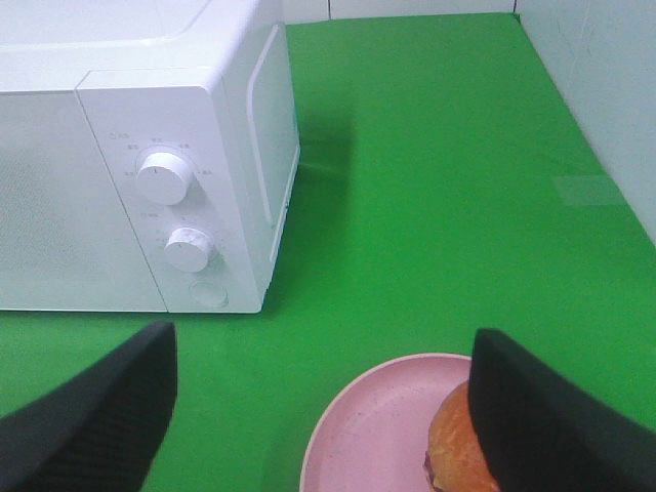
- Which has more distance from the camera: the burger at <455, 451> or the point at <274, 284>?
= point at <274, 284>
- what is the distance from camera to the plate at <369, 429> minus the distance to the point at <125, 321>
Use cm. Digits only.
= -10.4
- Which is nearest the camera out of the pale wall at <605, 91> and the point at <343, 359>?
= point at <343, 359>
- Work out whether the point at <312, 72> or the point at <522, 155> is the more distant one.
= point at <312, 72>
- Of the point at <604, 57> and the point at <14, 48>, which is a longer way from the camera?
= point at <604, 57>
